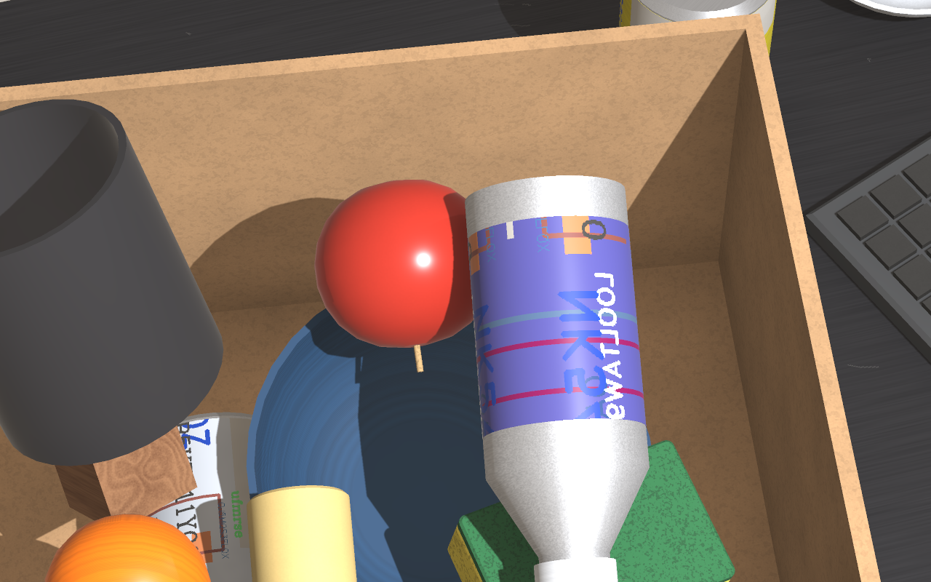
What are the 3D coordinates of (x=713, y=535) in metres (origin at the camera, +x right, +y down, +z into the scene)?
(0.094, 0.092, 1.095)

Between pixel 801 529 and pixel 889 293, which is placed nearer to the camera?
pixel 801 529

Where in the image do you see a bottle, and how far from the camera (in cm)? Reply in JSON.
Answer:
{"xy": [558, 365], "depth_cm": 103.5}

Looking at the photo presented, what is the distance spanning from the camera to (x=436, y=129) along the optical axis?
116.1cm

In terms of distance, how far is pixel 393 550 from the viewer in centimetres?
114.8

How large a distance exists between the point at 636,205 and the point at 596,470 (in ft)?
0.72

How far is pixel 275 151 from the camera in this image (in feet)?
3.81

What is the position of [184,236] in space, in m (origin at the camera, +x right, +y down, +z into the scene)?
(-0.117, -0.023, 1.204)

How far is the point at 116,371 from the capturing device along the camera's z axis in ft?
3.45

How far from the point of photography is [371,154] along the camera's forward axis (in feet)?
3.84

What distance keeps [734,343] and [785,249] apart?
164 millimetres

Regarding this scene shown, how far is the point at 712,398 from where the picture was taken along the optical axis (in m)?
1.23

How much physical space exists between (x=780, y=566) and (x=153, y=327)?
0.953ft

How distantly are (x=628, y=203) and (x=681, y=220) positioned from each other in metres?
0.03

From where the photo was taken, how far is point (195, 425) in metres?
1.14

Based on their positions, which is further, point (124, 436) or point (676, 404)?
point (676, 404)

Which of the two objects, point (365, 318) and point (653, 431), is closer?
point (365, 318)

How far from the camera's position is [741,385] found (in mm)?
1235
